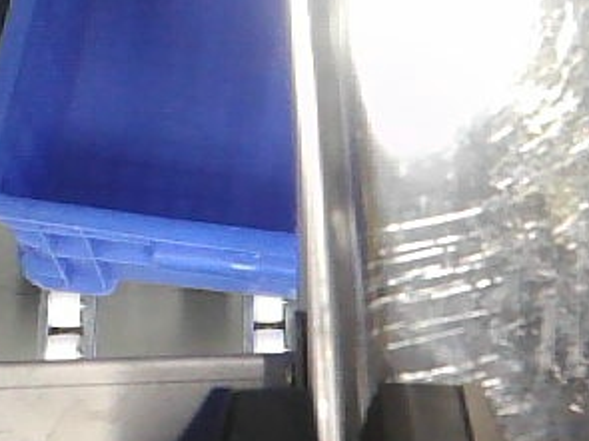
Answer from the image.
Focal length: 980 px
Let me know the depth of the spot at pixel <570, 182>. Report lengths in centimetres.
17.1
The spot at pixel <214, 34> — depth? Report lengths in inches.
31.8
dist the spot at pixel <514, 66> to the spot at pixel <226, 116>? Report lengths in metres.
0.624
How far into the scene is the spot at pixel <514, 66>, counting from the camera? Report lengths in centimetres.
17.3
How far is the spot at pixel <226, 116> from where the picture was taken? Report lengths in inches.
31.0
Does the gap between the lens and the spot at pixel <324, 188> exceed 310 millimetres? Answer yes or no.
No.
